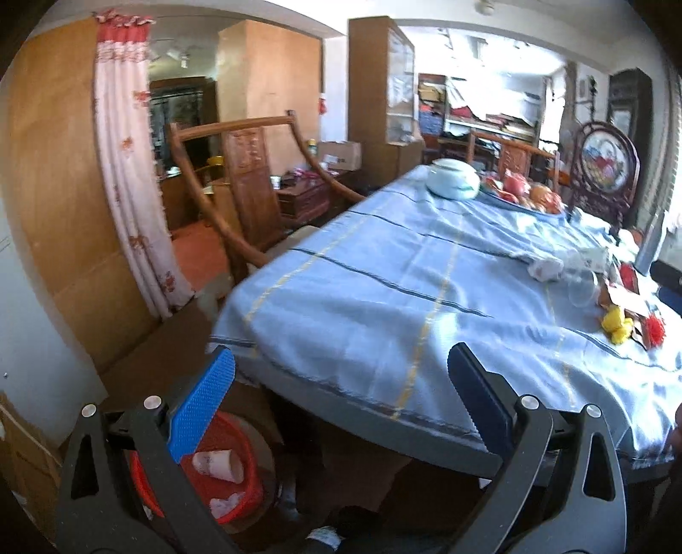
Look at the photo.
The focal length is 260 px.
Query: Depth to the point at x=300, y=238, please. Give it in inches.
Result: It's 37.4 inches away.
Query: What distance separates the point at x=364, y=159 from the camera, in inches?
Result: Around 97.0 inches.
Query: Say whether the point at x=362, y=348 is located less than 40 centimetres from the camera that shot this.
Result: Yes.
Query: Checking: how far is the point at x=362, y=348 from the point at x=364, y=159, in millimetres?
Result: 2568 millimetres or so.
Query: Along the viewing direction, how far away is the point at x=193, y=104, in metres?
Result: The point at x=193, y=104 sits about 2.786 metres away.
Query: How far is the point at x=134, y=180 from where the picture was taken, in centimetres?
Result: That's 99.6 centimetres.
